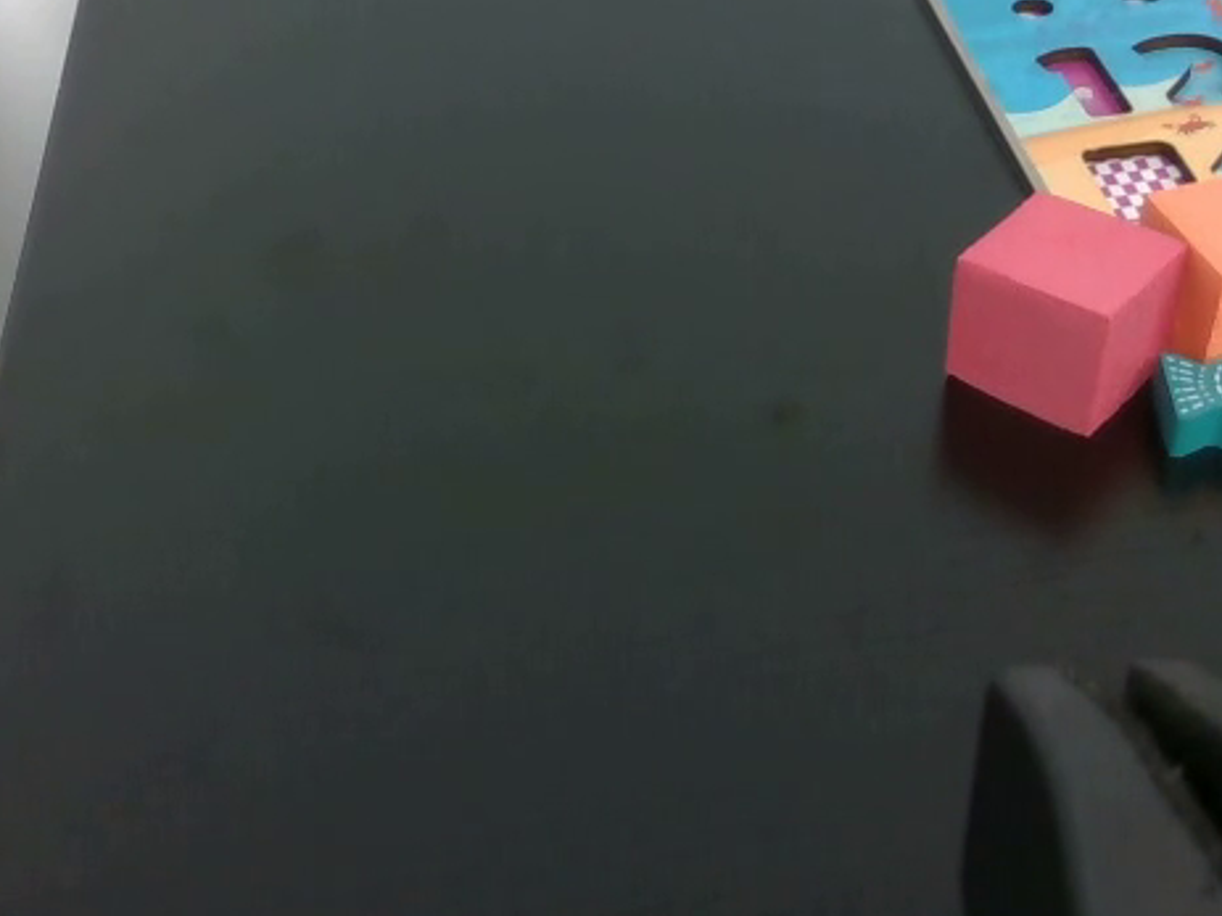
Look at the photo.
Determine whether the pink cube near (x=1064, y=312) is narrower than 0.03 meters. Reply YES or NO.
NO

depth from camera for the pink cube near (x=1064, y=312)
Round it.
The depth is 0.35 meters.

